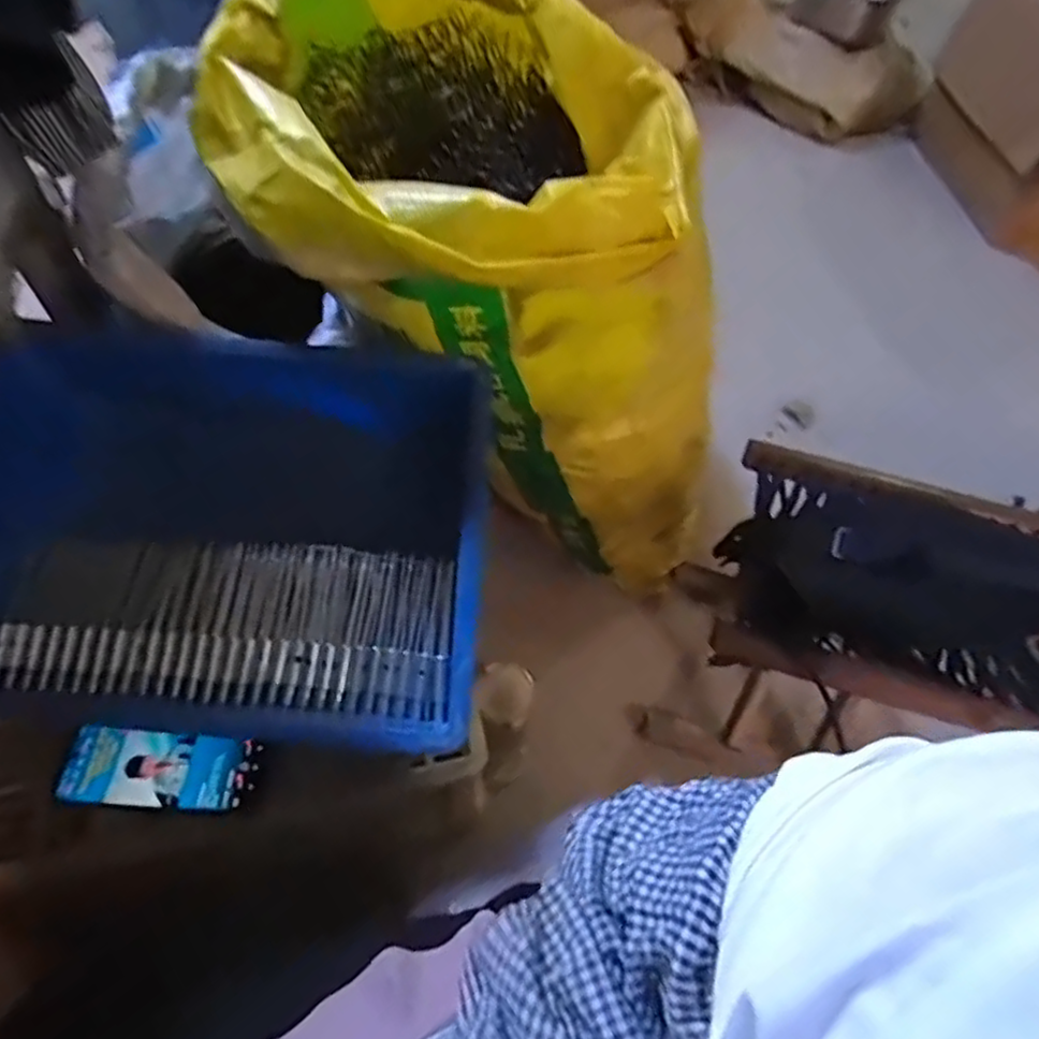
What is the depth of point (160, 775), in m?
0.577
